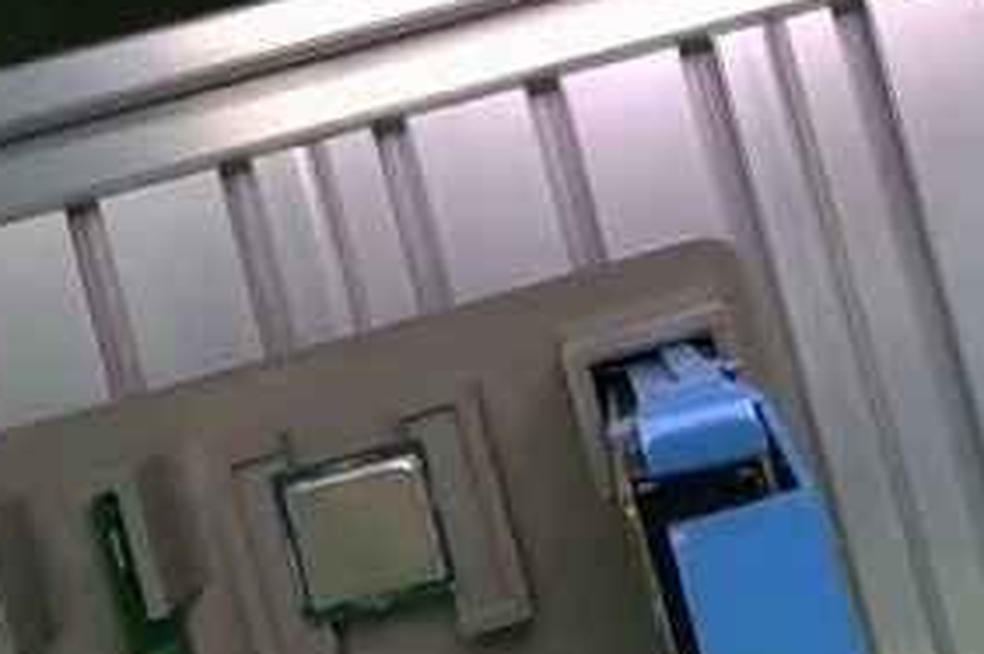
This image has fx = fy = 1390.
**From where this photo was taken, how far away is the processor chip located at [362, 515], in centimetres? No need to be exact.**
About 32 centimetres.

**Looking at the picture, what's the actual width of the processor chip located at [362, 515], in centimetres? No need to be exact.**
About 3 centimetres.

